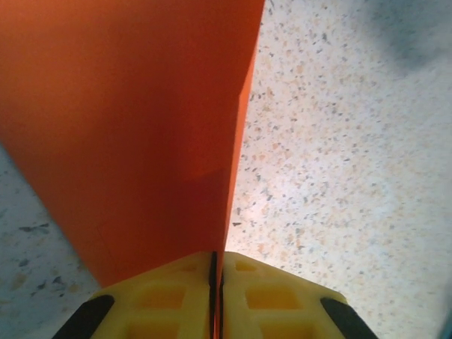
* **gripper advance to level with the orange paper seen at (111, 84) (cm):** 2.1
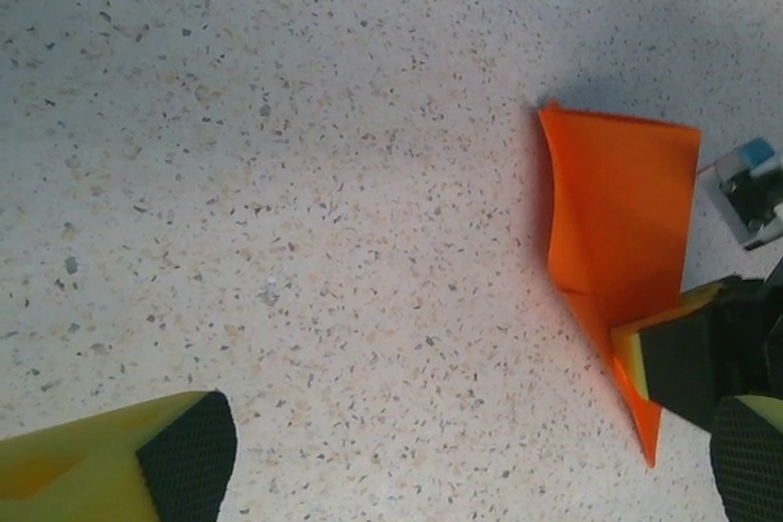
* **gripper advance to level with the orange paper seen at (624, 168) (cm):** 19.7
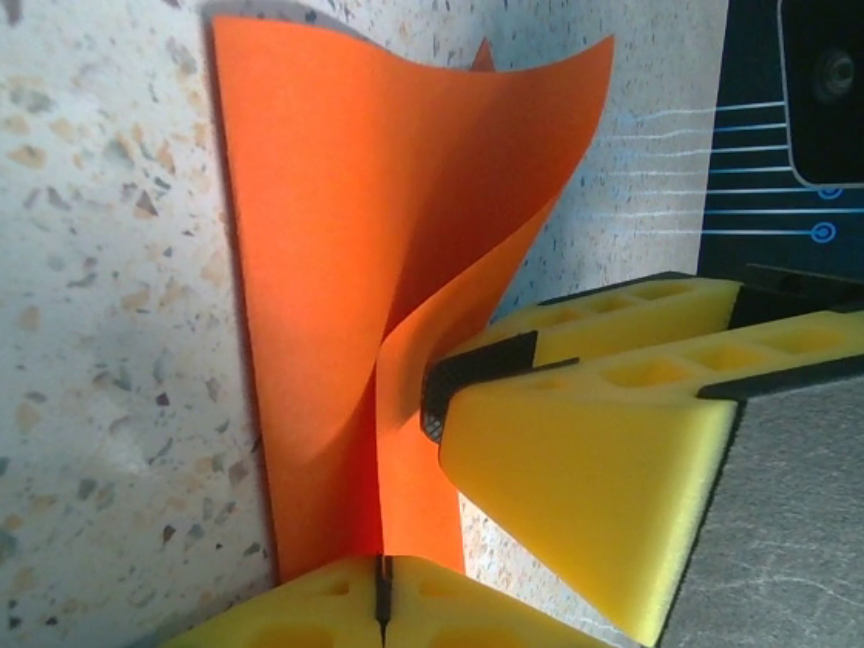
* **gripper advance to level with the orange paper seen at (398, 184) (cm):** 3.1
